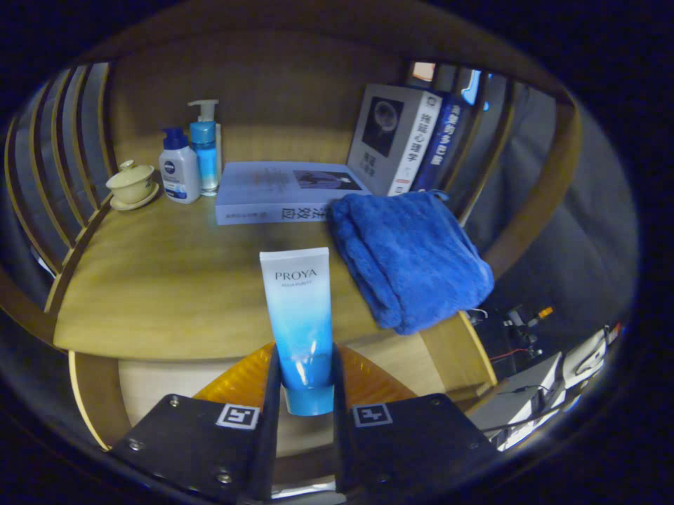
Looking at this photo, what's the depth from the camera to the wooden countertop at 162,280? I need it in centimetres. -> ~18.9 centimetres
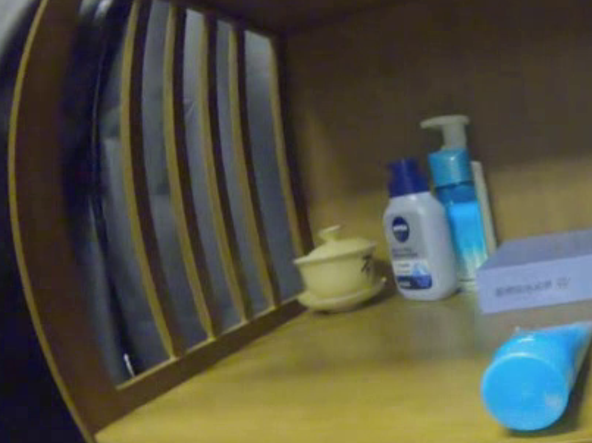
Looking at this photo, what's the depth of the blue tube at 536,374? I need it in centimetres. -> ~13.7 centimetres
